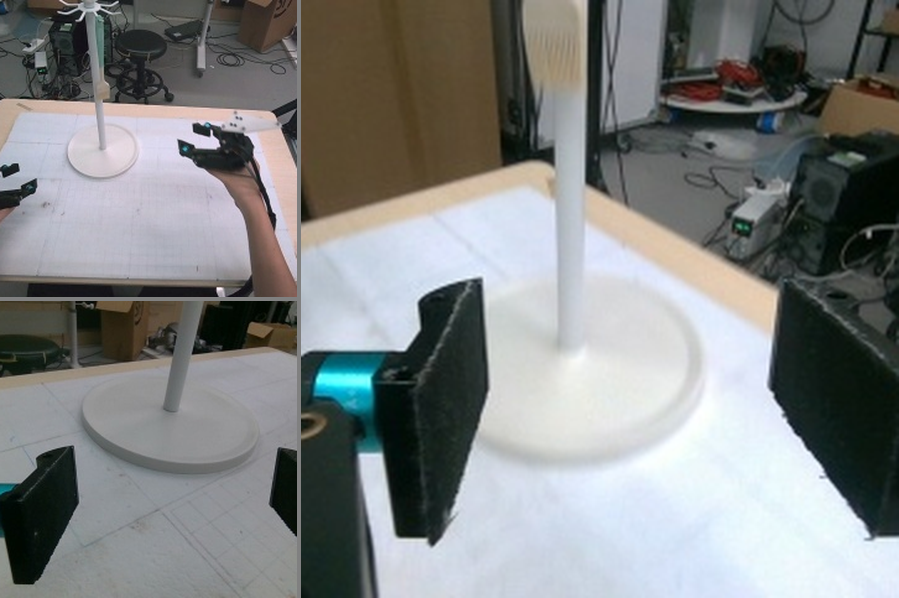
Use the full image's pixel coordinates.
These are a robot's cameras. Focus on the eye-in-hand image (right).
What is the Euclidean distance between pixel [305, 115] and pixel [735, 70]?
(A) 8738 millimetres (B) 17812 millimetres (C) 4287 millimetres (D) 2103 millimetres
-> D
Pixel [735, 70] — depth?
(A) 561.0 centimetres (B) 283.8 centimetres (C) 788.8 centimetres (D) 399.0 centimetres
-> B
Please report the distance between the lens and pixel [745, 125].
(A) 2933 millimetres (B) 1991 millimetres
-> A
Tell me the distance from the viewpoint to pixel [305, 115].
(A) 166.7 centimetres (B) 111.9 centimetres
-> A
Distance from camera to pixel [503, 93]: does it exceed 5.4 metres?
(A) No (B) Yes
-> A
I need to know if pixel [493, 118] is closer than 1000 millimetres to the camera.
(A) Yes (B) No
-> B
